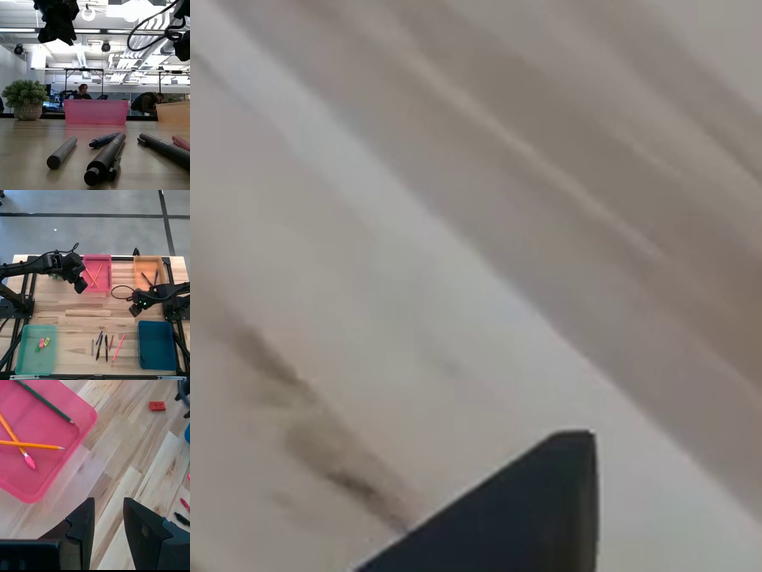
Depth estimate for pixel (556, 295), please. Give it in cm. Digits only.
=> 19.7
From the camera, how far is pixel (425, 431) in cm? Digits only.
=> 21.2
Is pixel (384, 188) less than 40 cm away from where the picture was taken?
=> Yes.
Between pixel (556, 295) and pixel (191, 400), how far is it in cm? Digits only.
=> 8.2
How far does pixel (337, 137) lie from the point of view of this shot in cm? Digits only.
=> 21.3
